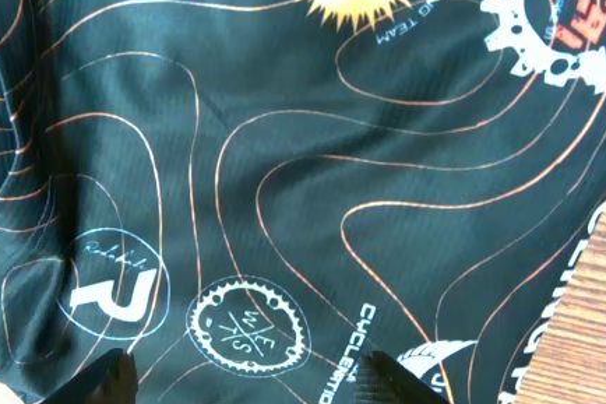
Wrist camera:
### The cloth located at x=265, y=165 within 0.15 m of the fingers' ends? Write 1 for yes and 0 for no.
1

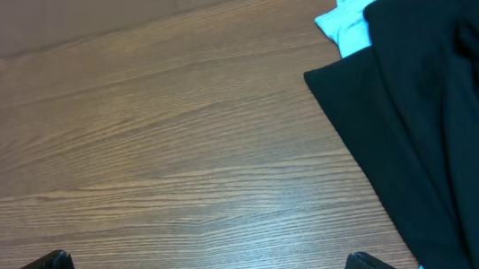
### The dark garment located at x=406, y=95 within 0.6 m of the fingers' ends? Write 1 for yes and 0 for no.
1

